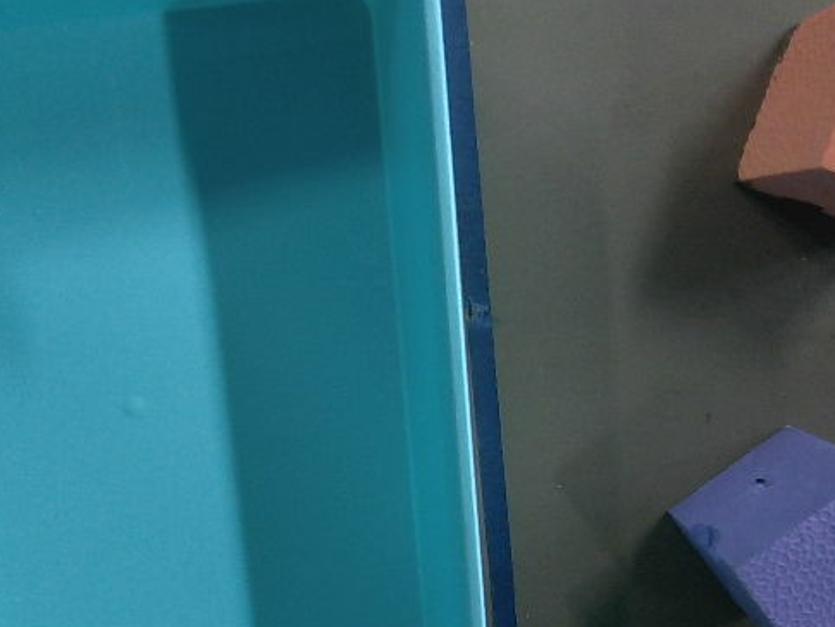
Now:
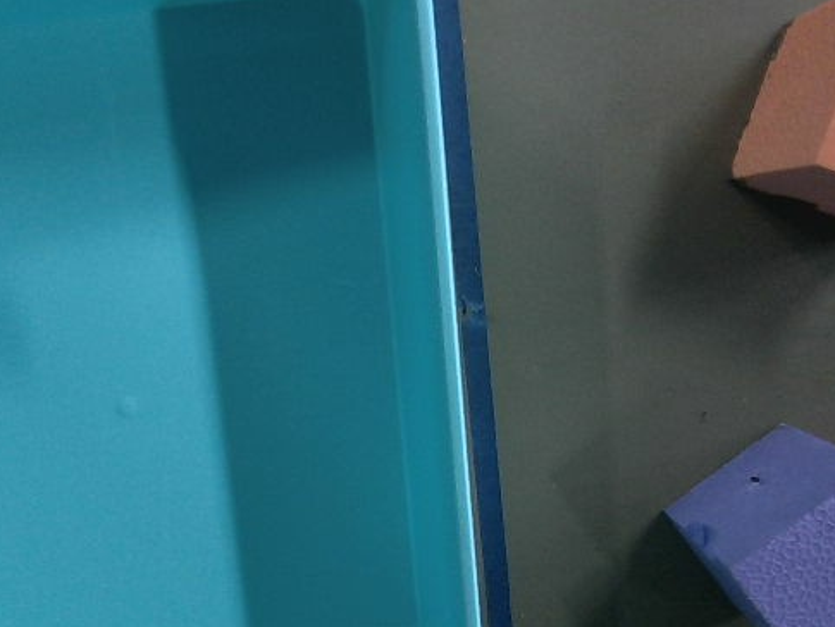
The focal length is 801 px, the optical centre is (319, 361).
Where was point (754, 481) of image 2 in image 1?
[760, 483]
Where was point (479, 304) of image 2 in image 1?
[485, 305]
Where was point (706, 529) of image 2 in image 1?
[711, 530]
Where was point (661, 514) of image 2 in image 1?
[666, 515]
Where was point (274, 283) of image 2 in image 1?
[281, 283]
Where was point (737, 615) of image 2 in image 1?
[742, 617]
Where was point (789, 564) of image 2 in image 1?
[794, 565]
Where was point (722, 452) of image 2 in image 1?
[727, 453]
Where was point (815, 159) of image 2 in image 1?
[820, 162]
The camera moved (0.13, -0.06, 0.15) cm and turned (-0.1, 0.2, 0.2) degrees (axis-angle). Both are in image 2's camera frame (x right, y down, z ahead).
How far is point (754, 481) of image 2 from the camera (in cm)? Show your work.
In image 1: (760, 483)
Lens distortion: small
Corrected for the turn = (760, 483) rotated by (0.1, -0.2, -0.2) degrees = (757, 480)
Shift in x = 757 - 754 = 3 px, too small to triangulate
Depth ~ 30.6 cm
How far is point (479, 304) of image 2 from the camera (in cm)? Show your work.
In image 1: (485, 305)
Lens distortion: small
Corrected for the turn = (485, 305) rotated by (0.1, -0.2, -0.2) degrees = (482, 303)
Shift in x = 482 - 479 = 3 px, too small to triangulate
Depth ~ 31.7 cm
